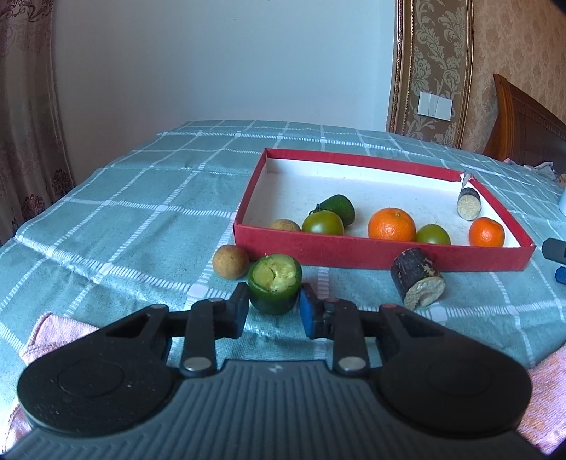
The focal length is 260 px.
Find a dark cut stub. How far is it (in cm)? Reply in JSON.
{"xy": [417, 283], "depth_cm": 15.8}
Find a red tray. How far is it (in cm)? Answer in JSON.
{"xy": [382, 252], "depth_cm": 19.1}
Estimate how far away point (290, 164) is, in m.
0.35
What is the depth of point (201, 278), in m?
0.20
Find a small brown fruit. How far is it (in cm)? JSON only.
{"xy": [231, 261], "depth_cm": 18.5}
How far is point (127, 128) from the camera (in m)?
0.80
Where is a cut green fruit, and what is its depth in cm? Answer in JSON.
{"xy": [275, 288], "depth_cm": 14.2}
